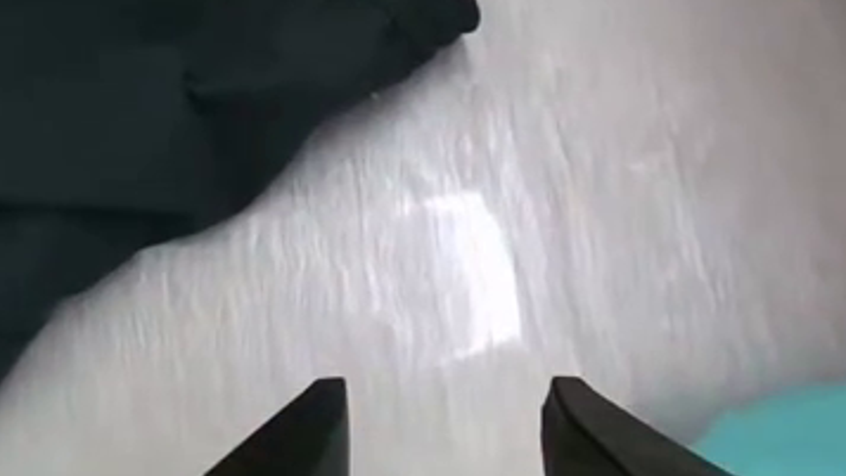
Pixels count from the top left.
| Vertical gripper aim correction toward the black cloth at [3, 65] (wrist cam) | up |
